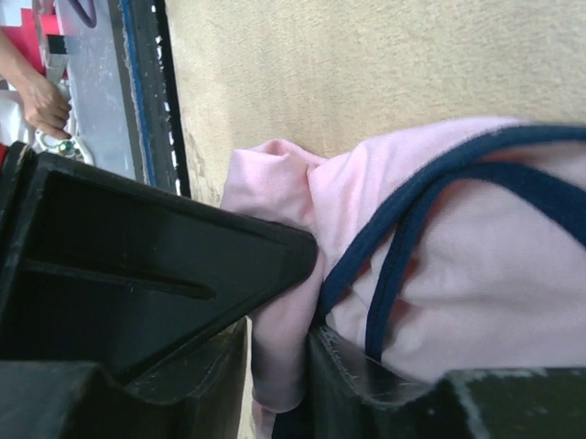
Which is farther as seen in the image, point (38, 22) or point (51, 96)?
point (51, 96)

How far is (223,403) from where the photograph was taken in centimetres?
8.5

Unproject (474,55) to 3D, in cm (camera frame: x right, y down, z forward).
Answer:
(3.7, -3.3, 8.2)

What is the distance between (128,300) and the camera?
0.329 feet

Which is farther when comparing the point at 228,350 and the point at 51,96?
the point at 51,96

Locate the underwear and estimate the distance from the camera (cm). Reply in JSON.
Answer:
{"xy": [470, 284], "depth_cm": 8.3}

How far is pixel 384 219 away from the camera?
0.310 ft

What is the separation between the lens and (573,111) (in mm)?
69

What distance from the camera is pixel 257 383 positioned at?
12.2 centimetres

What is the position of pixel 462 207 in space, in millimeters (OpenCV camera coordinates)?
(35, -3, 83)

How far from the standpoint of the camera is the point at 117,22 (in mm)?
308

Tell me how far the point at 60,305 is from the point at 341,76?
0.316 feet

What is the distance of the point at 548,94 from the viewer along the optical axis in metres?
0.072

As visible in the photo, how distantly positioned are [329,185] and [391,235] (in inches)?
0.95

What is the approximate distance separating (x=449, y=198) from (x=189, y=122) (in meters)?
0.185

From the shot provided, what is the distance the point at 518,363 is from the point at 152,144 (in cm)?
28.1

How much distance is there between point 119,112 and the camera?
1.195 feet

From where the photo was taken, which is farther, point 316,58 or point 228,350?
point 316,58
